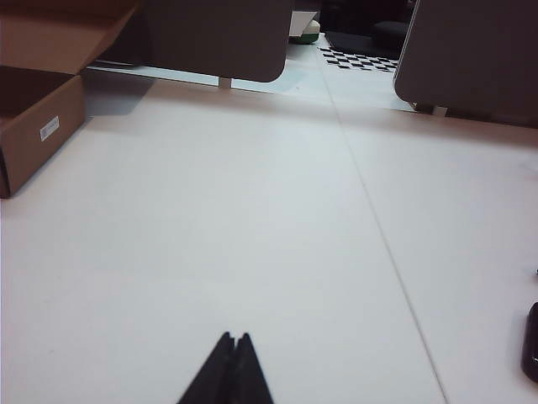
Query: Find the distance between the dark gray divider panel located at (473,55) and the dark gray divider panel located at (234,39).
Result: 406 millimeters.
